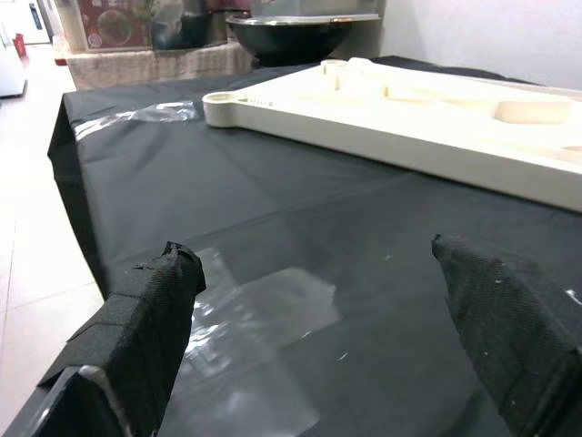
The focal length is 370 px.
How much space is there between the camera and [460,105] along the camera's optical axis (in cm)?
53.3

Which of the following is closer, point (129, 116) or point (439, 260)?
point (439, 260)

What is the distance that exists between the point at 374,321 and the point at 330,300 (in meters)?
0.031

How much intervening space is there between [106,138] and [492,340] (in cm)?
51.4

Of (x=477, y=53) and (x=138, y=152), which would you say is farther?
(x=477, y=53)

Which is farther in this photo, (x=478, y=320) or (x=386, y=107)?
(x=386, y=107)

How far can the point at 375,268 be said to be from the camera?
267mm

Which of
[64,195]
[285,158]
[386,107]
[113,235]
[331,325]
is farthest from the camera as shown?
[64,195]

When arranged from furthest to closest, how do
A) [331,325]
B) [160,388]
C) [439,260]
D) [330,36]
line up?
1. [330,36]
2. [331,325]
3. [439,260]
4. [160,388]

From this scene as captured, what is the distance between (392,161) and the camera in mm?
414

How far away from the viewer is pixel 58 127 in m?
0.694

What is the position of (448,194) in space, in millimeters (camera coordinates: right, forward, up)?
(143, 363, 23)

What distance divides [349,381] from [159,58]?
1.189 m

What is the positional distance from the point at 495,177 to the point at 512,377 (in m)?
0.332

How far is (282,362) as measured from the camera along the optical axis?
0.199 m

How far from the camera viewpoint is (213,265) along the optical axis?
0.881ft

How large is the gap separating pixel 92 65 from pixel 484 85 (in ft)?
3.351

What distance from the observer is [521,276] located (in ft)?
0.235

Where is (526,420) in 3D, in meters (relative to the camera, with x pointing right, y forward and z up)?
(0.041, 0.068, -0.037)

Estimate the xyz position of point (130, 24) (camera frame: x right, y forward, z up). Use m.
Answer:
(-0.502, 1.072, 0.565)

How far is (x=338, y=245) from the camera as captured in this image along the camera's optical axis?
0.953ft

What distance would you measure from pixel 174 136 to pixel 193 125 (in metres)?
0.048

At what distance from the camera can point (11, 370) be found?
0.945 meters
